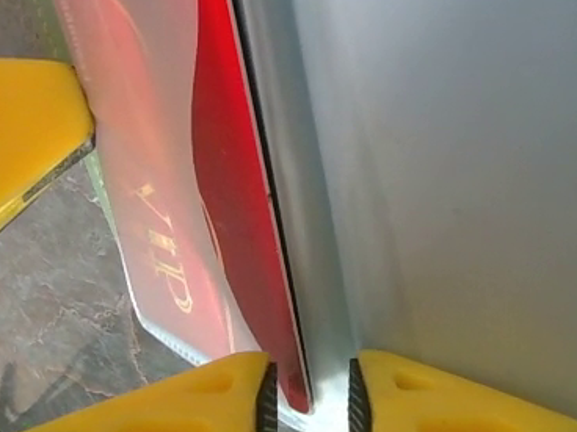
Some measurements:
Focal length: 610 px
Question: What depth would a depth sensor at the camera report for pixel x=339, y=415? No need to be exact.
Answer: It's roughly 0.12 m from the lens.

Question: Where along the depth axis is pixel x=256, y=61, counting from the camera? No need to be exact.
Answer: 0.09 m from the camera.

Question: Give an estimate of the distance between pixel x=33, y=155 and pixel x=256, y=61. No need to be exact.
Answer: I get 0.05 m.

